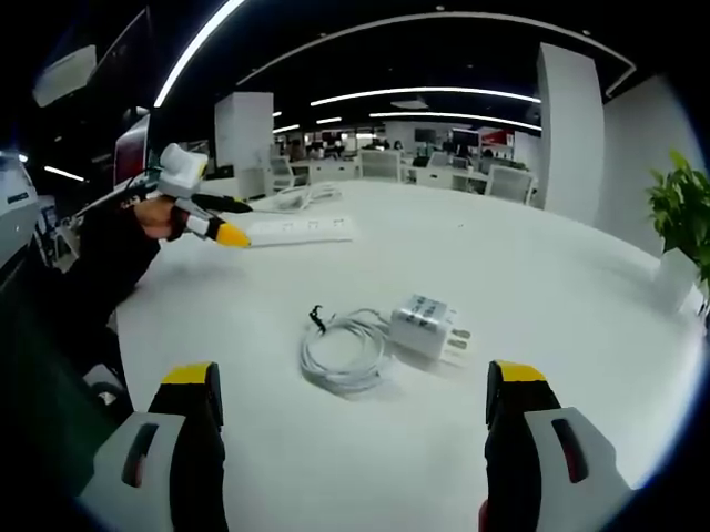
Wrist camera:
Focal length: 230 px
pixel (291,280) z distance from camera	300mm
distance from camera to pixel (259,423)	120mm
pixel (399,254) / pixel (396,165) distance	2172mm
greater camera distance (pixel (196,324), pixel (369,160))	pixel (369,160)
